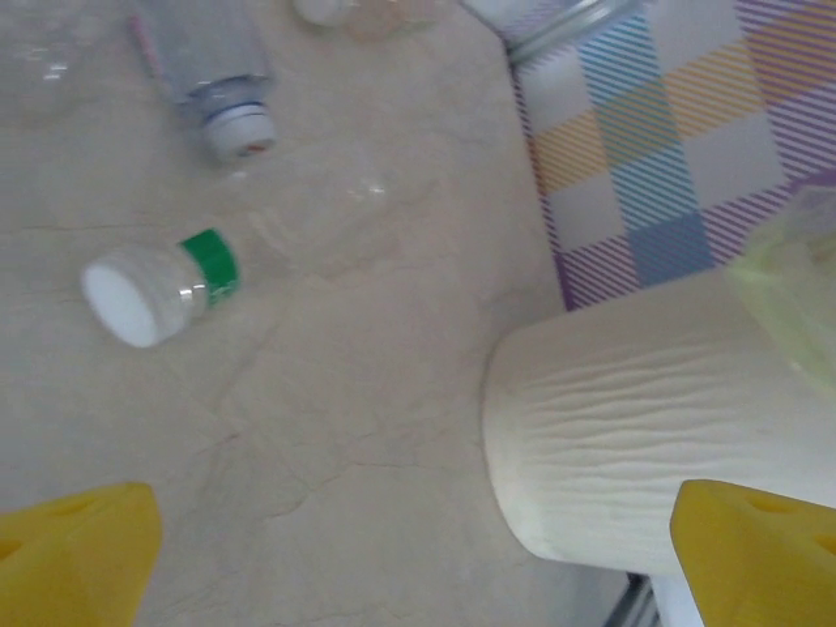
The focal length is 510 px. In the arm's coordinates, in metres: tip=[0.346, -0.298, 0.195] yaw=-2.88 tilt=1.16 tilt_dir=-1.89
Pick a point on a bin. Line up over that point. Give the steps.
Bin: at (655, 431)
Spot straight below the gripper: (53, 530)
Gap right in the image ≈ 0.287 m
Gap up in the image ≈ 0.061 m
Image right, in the arm's axes = (cos(yaw), sin(yaw)) = (cos(-2.88), sin(-2.88)) = (-0.966, -0.259)
Image up, in the arm's axes = (-sin(yaw), cos(yaw)) = (0.259, -0.966)
Move = gap right × image right + gap up × image up = 0.287 × (-0.966, -0.259) + 0.061 × (0.259, -0.966) = (-0.261, -0.133) m
Target = tip + move = (0.346, -0.298) + (-0.261, -0.133) = (0.085, -0.431) m
Distance to move = √((-0.261)² + (-0.133)²) = 0.293 m
Lined up to begin with (within 0.02 m)? 0.293 ≥ 0.02, so no
